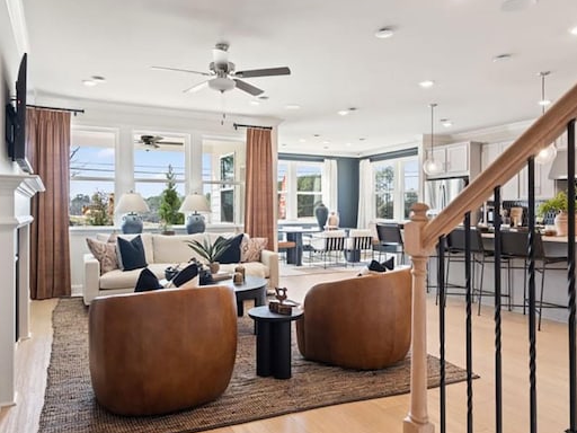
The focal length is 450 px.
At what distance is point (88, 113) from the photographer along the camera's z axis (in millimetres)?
6335

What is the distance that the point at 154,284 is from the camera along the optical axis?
2.69m

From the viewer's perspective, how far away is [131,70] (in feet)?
16.0

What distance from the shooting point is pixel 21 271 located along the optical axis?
12.9ft

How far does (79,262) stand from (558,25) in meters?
6.17

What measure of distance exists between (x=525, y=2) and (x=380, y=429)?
3.07 meters

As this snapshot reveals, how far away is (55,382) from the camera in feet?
9.74

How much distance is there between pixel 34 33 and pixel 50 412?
310cm

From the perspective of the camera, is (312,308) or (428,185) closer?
(312,308)

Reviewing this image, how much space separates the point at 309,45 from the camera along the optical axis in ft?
13.9

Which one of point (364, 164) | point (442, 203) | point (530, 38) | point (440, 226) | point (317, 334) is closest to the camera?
point (440, 226)

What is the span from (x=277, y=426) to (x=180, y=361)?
2.07 feet

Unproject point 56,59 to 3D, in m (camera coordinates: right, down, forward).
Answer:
(-2.35, -1.60, 4.48)

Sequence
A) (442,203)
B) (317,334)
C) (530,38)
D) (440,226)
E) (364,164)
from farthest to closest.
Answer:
(364,164)
(442,203)
(530,38)
(317,334)
(440,226)

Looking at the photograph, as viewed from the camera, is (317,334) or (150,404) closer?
(150,404)

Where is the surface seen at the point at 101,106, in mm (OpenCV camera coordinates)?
(-2667, -1570, 6343)

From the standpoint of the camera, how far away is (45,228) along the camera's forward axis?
5.88m

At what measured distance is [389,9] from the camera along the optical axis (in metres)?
3.47

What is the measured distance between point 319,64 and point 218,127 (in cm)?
283

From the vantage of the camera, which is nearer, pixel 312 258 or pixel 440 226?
pixel 440 226

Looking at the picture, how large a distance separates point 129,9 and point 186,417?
2.94m

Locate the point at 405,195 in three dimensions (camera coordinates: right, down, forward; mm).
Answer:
(2680, -482, 10551)

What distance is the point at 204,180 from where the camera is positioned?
734 cm
